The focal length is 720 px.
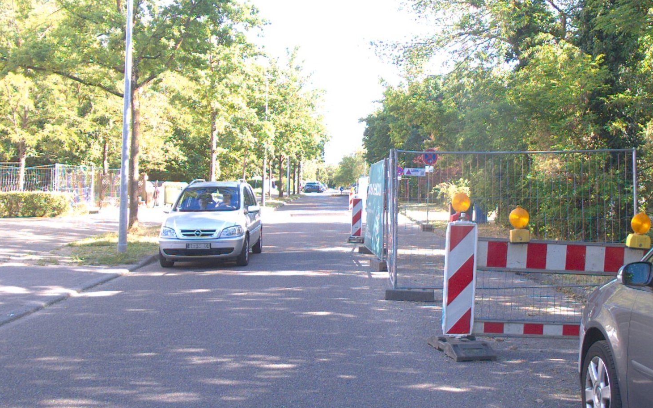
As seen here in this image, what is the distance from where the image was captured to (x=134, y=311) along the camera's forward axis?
9.27m

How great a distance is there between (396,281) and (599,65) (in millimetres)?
7094

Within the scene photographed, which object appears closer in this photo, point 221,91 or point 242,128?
point 221,91

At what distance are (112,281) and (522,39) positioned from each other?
13253 mm

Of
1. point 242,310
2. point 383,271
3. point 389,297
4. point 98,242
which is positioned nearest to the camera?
point 242,310

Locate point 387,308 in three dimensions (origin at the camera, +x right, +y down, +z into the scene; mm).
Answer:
(780, 1274, 9271)

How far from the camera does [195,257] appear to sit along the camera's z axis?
14.1 meters

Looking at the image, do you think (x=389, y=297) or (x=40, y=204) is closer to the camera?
(x=389, y=297)

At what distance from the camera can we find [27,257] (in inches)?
575

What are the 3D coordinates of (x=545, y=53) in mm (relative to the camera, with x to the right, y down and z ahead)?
(5377, -3517, 17339)

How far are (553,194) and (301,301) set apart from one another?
742cm

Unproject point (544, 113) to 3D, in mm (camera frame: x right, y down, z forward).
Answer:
(4723, -1865, 15409)

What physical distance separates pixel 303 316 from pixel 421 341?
1.90 m

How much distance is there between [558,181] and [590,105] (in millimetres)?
1745

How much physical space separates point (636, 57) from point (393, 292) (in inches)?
345

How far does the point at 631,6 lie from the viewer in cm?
940

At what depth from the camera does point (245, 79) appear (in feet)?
116

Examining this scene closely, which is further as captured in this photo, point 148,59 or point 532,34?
point 148,59

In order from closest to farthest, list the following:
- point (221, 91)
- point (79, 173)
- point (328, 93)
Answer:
point (221, 91) → point (79, 173) → point (328, 93)

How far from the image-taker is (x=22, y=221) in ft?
82.3

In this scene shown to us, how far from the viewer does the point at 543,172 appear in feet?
53.1

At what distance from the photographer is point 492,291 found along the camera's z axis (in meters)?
10.9

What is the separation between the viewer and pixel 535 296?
10577 millimetres
